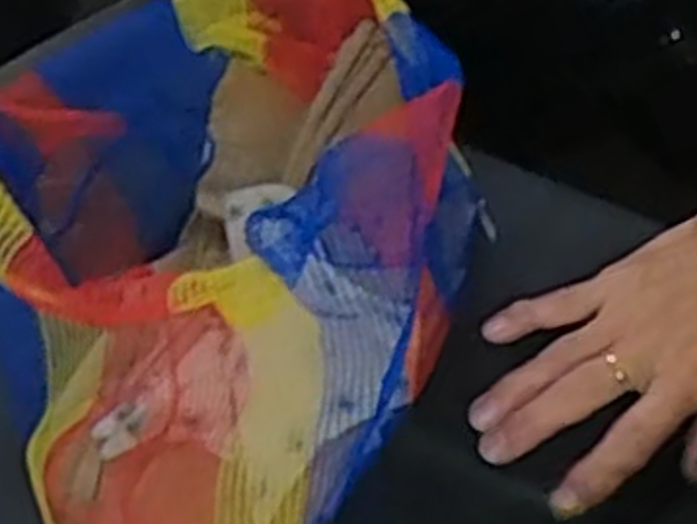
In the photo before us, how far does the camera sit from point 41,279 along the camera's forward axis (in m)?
0.411

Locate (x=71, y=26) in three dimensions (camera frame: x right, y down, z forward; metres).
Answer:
(-0.306, -0.260, 1.274)

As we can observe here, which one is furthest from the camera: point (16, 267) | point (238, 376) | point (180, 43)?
point (180, 43)

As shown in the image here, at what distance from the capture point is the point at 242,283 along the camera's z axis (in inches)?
15.72

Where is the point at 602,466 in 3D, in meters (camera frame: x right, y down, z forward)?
(0.106, 0.085, 0.466)

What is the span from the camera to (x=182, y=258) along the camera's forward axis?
0.511 meters

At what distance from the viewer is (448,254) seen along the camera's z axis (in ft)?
1.587

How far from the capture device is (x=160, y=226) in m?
0.545

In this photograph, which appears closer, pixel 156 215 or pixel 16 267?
pixel 16 267

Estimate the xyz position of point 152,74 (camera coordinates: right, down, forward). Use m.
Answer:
(-0.086, -0.082, 0.507)

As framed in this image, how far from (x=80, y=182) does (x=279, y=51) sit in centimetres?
10.7

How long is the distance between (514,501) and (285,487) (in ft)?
0.339

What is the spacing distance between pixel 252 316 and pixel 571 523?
163mm

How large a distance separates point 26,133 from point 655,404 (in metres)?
0.287

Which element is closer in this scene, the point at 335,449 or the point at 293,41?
the point at 335,449

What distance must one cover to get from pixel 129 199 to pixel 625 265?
23.0 cm

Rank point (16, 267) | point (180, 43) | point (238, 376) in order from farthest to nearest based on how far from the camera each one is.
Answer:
point (180, 43) → point (238, 376) → point (16, 267)

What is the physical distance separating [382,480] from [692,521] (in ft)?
0.424

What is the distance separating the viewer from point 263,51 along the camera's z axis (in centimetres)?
51.1

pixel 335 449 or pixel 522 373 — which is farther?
pixel 522 373

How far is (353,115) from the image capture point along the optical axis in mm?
502

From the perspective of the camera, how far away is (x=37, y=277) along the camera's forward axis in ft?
1.346

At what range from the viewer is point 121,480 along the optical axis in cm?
44.1
